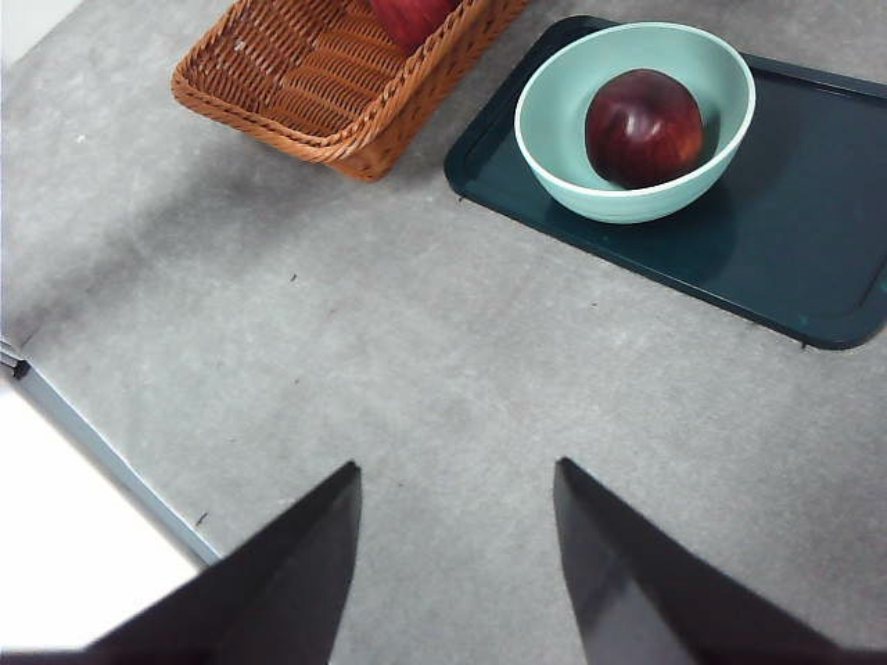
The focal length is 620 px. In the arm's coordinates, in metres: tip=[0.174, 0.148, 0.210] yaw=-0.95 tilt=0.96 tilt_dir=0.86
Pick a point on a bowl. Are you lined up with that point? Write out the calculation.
Bowl: pixel (688, 54)
Spot straight below the gripper: (589, 611)
Error right in the picture ≈ 0.090 m
Error up in the picture ≈ 0.270 m
Picture right, in the arm's axes = (cos(yaw), sin(yaw)) = (cos(-0.95), sin(-0.95)) = (0.582, -0.813)
Picture up, in the arm's axes = (-sin(yaw), cos(yaw)) = (0.813, 0.582)
Move = error right * picture right + error up * picture up = 0.090 * (0.582, -0.813) + 0.270 * (0.813, 0.582) = (0.272, 0.084) m
Goal = tip + move = (0.174, 0.148) + (0.272, 0.084) = (0.446, 0.232) m
Length of the move = sqrt(0.272^2 + 0.084^2) = 0.285 m
Lined up (within 0.02 m)? 0.285 >= 0.02, so no
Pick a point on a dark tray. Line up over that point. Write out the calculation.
Dark tray: pixel (783, 243)
Spot straight below the gripper: (589, 611)
Error right in the picture ≈ 0.119 m
Error up in the picture ≈ 0.172 m
Picture right, in the arm's axes = (cos(yaw), sin(yaw)) = (cos(-0.95), sin(-0.95)) = (0.582, -0.813)
Picture up, in the arm's axes = (-sin(yaw), cos(yaw)) = (0.813, 0.582)
Move = error right * picture right + error up * picture up = 0.119 * (0.582, -0.813) + 0.172 * (0.813, 0.582) = (0.209, 0.003) m
Goal = tip + move = (0.174, 0.148) + (0.209, 0.003) = (0.383, 0.151) m
Length of the move = sqrt(0.209^2 + 0.003^2) = 0.209 m
Lined up to begin with (within 0.02 m)? 0.209 >= 0.02, so no
